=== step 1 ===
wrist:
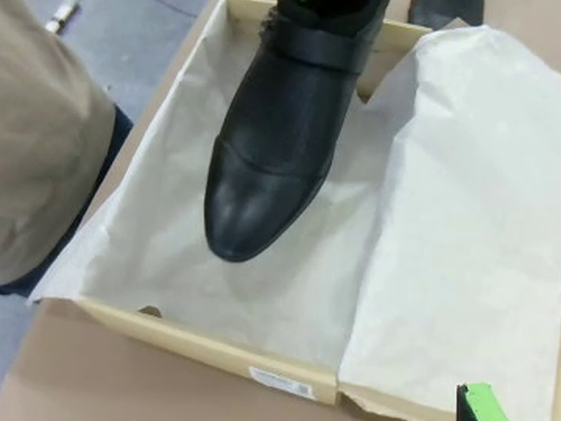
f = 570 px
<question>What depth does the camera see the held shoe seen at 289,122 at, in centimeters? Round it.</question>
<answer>About 37 centimeters</answer>
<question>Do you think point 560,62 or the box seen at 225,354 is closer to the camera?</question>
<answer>The box seen at 225,354</answer>
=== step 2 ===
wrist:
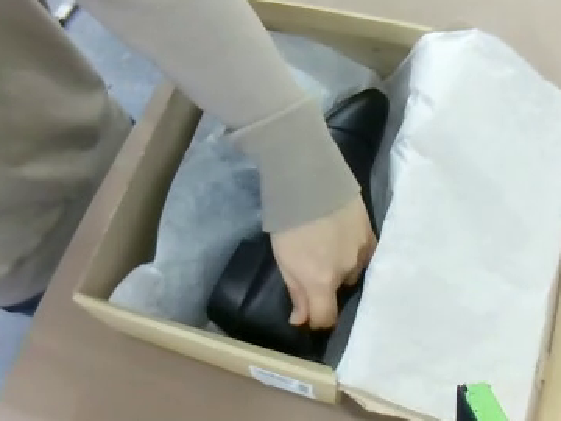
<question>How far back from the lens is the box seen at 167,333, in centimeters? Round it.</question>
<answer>About 39 centimeters</answer>
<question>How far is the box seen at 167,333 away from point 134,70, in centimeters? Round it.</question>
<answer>About 160 centimeters</answer>
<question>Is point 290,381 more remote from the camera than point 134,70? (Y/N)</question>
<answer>N</answer>
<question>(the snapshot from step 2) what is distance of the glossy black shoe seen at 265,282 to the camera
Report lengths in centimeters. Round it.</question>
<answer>About 46 centimeters</answer>
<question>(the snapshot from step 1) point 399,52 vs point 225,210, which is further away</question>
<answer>Point 399,52</answer>
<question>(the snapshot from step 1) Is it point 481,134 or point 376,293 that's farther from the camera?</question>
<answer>Point 481,134</answer>
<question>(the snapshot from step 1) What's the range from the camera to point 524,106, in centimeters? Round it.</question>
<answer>About 49 centimeters</answer>
